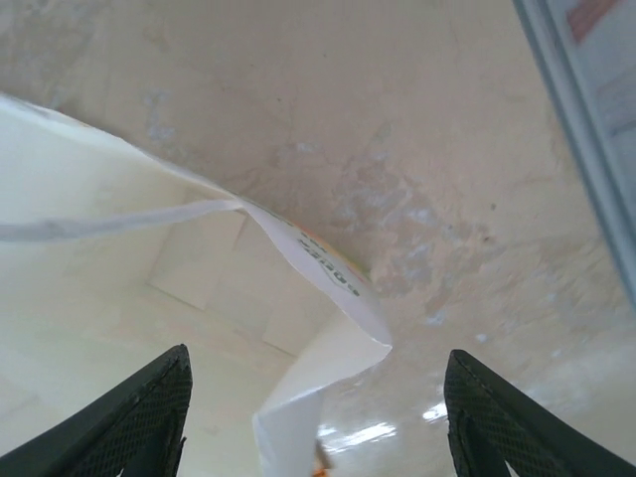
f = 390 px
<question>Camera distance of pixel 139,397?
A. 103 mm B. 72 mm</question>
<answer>B</answer>
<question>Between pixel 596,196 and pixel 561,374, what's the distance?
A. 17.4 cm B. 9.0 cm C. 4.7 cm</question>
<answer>A</answer>
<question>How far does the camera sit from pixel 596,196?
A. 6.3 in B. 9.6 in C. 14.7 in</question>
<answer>C</answer>
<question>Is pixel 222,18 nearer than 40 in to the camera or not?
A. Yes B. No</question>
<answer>A</answer>
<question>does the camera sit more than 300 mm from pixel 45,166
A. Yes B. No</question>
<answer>A</answer>
